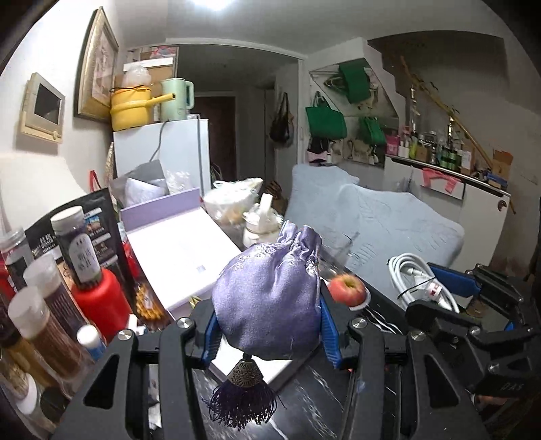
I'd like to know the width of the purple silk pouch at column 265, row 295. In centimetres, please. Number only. 5.2
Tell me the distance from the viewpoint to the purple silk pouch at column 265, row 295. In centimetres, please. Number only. 8.8
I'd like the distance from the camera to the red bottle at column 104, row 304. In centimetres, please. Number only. 22.4
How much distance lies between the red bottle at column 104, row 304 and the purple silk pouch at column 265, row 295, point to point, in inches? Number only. 11.6
